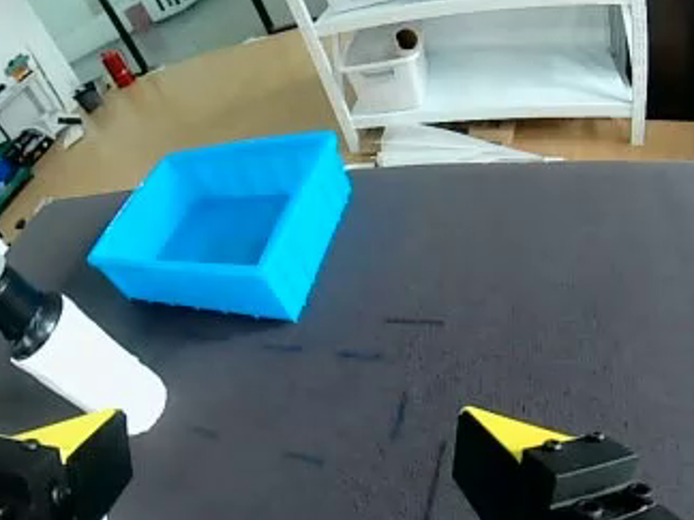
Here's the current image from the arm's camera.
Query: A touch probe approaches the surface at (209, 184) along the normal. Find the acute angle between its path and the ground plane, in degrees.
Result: 8
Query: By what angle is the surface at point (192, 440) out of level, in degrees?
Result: 0
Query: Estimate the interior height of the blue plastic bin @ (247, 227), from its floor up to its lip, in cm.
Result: 6.8
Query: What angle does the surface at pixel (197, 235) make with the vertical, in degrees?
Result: 86
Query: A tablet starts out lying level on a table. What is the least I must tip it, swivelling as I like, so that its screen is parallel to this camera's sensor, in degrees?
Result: 46
